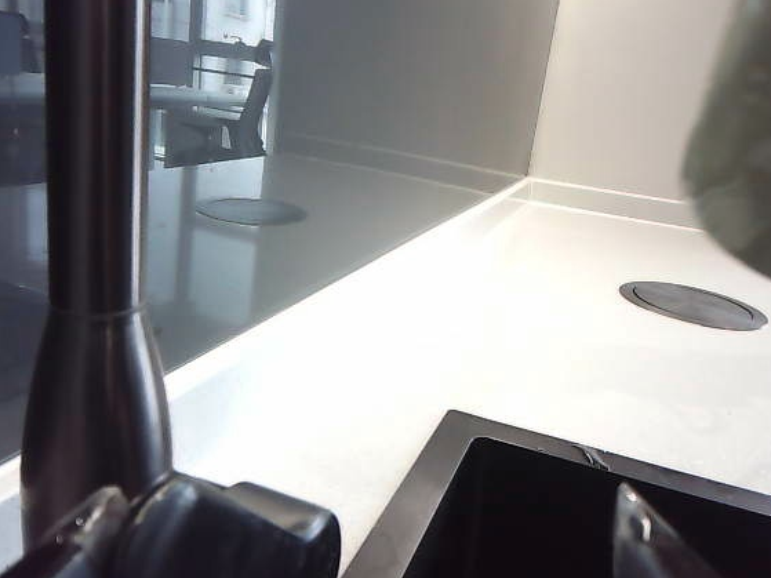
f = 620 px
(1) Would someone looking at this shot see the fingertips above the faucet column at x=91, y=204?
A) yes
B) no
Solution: B
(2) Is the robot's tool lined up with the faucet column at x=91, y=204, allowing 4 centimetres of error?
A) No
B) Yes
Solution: A
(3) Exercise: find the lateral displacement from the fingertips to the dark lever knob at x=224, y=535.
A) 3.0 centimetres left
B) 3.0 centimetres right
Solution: A
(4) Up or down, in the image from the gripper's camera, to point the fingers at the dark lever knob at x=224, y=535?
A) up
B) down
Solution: B
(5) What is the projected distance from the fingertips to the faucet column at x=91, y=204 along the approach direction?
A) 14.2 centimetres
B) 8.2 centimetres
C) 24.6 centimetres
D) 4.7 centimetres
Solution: B
